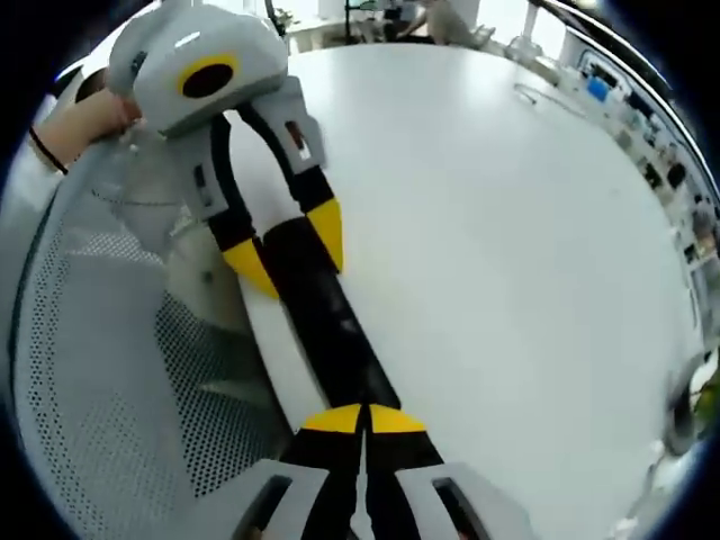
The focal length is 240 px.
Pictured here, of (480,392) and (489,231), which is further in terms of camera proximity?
(489,231)

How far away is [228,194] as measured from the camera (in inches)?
4.43

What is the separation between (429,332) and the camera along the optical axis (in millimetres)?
150

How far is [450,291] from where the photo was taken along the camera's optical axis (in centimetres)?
15.9

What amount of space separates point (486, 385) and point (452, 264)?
0.09 meters

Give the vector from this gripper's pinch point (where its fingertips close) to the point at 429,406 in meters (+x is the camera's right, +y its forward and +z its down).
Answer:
(0.031, 0.005, 0.018)

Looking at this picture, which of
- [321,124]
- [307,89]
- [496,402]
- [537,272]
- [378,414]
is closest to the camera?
[378,414]

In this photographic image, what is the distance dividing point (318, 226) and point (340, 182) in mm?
87

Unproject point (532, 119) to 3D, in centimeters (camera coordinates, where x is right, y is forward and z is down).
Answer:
(30.9, 26.1, -30.8)

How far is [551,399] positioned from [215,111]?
0.29 m

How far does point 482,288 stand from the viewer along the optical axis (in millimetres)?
159

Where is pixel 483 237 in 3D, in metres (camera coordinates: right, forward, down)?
(0.099, 0.173, -0.042)

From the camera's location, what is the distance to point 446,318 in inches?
6.00

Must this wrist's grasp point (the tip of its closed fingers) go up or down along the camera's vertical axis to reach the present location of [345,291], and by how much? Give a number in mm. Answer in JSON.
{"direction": "up", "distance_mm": 54}

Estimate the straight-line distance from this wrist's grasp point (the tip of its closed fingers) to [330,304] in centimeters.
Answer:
5.7

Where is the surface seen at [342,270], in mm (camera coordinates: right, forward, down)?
(-13, 166, -13)

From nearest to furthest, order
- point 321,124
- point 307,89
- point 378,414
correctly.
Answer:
1. point 378,414
2. point 321,124
3. point 307,89

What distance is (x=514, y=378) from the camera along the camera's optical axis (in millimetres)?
135

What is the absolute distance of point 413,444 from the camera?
6.5 centimetres

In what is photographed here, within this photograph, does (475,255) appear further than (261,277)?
Yes

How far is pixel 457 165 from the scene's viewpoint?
0.664 ft

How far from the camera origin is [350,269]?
16.6 centimetres

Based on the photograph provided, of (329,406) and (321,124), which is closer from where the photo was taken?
(329,406)

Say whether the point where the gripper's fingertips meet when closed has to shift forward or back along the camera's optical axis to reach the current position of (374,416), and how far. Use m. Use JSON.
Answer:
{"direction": "back", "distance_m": 0.035}

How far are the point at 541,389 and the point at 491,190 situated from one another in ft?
0.60

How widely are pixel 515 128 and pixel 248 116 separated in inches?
14.14

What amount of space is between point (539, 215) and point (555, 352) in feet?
0.44
